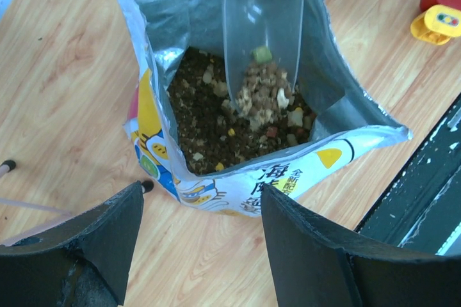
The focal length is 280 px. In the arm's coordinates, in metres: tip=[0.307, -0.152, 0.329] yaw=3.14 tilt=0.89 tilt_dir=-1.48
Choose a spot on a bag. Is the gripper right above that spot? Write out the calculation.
Bag: pixel (171, 25)
Spot straight below the gripper: (219, 169)
Offset right in the image ≈ -0.031 m
Offset up in the image ≈ 0.118 m
Image right, in the arm's axes = (cos(yaw), sin(yaw)) = (cos(3.14), sin(3.14)) = (-1.000, 0.002)
Image up, in the arm's axes = (-sin(yaw), cos(yaw)) = (-0.002, -1.000)
Move = offset right · image right + offset up · image up = -0.031 · (-1.000, 0.002) + 0.118 · (-0.002, -1.000) = (0.031, -0.118) m
Target = tip + move = (0.307, -0.152) + (0.031, -0.118) = (0.338, -0.270) m
Length of the move = √(0.031² + (-0.118)²) = 0.122 m
Lined up (within 0.02 m)? 0.122 ≥ 0.02, so no
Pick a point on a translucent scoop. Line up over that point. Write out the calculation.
Translucent scoop: pixel (262, 22)
Spot straight below the gripper: (219, 169)
Offset right in the image ≈ 0.045 m
Offset up in the image ≈ 0.151 m
Image right, in the arm's axes = (cos(yaw), sin(yaw)) = (cos(3.14), sin(3.14)) = (-1.000, 0.002)
Image up, in the arm's axes = (-sin(yaw), cos(yaw)) = (-0.002, -1.000)
Move = offset right · image right + offset up · image up = 0.045 · (-1.000, 0.002) + 0.151 · (-0.002, -1.000) = (-0.045, -0.151) m
Target = tip + move = (0.307, -0.152) + (-0.045, -0.151) = (0.262, -0.303) m
Length of the move = √((-0.045)² + (-0.151)²) = 0.158 m
Already lined up (within 0.02 m)? 0.158 ≥ 0.02, so no
